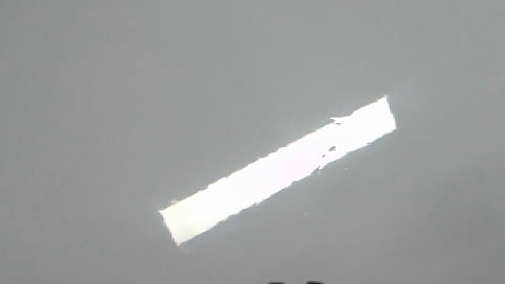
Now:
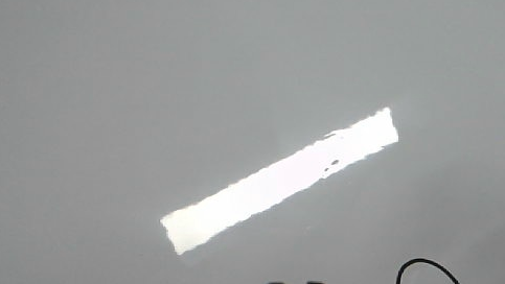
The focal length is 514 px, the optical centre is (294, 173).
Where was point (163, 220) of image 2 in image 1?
[161, 211]
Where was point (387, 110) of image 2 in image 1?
[385, 97]
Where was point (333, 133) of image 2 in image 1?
[330, 119]
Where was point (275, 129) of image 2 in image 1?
[272, 118]
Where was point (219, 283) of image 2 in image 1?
[216, 272]
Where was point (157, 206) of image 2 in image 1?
[154, 196]
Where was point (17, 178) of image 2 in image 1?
[13, 168]
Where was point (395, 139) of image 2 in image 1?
[394, 127]
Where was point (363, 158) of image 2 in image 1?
[361, 146]
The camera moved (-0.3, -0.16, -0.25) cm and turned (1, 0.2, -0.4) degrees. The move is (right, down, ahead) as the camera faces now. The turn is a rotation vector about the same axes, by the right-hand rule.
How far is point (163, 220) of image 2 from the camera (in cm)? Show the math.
In image 1: (161, 211)
Lens distortion: small
Without the rotation = (161, 211) rotated by (-1, -0.2, 0.4) degrees = (159, 219)
Disparity in x = 159 - 163 = -4 px, too small to triangulate
Estimated depth ≈ 33.5 cm
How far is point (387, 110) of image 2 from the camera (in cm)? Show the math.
In image 1: (385, 97)
Lens distortion: small
Without the rotation = (385, 97) rotated by (-1, -0.2, 0.4) degrees = (383, 107)
Disparity in x = 383 - 387 = -4 px, too small to triangulate
Estimated depth ≈ 38.9 cm
